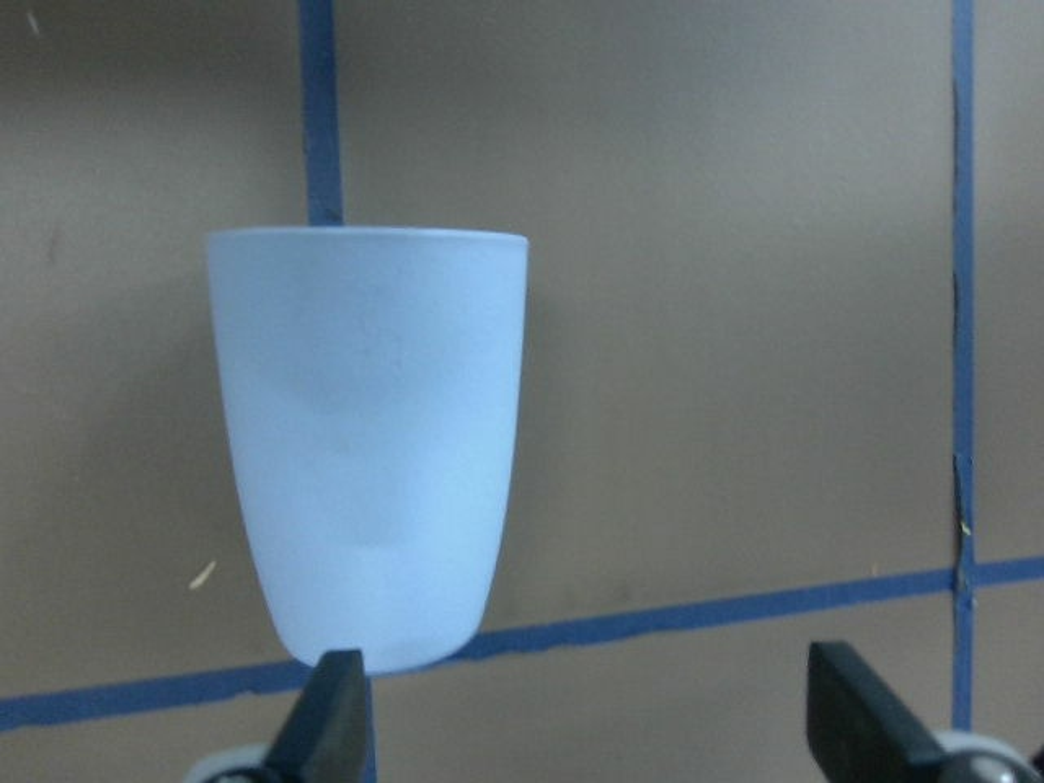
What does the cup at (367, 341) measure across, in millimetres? approx. 68 millimetres
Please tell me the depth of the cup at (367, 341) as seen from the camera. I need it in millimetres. approx. 163 millimetres
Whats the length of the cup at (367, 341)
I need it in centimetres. approx. 10.3 centimetres
